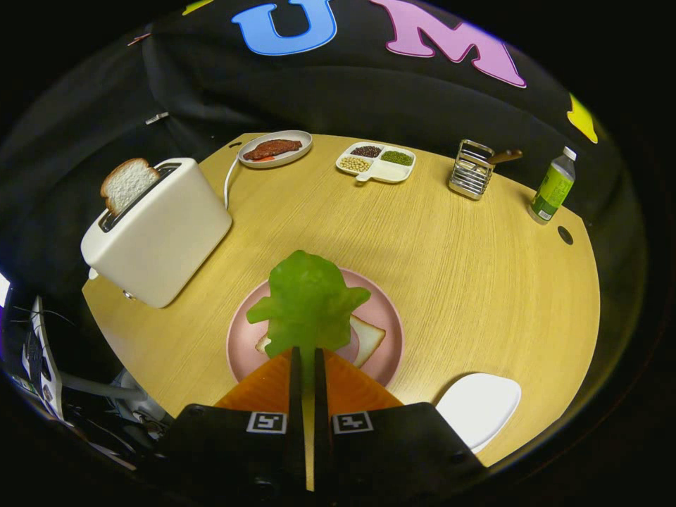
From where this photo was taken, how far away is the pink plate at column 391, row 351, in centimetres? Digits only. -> 23.0
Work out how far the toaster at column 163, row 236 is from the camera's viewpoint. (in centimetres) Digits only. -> 24.4
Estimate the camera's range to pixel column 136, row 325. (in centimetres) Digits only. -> 27.1
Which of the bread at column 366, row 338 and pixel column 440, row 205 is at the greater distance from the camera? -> pixel column 440, row 205
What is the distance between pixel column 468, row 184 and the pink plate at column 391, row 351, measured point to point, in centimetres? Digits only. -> 37.2
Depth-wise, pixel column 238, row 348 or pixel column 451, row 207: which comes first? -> pixel column 238, row 348
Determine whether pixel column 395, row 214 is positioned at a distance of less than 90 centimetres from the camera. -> yes
